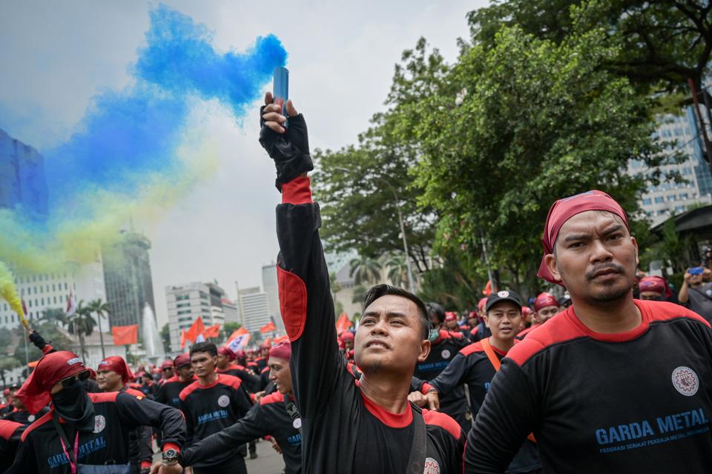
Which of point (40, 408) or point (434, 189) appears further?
point (434, 189)

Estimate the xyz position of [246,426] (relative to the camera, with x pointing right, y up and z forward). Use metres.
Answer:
(-0.91, -1.58, 4.52)

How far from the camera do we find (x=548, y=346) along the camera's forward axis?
6.84ft

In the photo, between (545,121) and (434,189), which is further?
(434,189)

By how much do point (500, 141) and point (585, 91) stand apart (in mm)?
2355

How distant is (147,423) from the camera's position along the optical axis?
4520 millimetres

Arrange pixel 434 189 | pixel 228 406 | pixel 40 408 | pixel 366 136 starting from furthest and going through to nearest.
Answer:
1. pixel 366 136
2. pixel 434 189
3. pixel 228 406
4. pixel 40 408

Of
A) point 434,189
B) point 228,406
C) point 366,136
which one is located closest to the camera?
point 228,406

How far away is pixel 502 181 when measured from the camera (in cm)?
1561

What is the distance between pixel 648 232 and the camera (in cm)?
1566

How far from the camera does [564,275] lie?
7.07ft

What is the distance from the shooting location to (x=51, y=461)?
165 inches

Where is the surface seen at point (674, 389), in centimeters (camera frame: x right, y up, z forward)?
(114, -55, 195)

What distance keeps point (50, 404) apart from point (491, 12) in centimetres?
1560

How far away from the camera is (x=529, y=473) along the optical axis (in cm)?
409

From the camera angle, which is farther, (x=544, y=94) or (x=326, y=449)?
(x=544, y=94)

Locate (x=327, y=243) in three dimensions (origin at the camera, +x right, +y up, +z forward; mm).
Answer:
(-1363, -301, 25984)

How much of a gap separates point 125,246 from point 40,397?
255 inches

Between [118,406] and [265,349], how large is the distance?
671 inches

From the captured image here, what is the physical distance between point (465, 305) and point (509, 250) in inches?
588

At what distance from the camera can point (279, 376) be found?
185 inches

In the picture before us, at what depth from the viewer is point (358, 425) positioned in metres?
2.15

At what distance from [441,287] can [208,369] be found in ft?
83.0
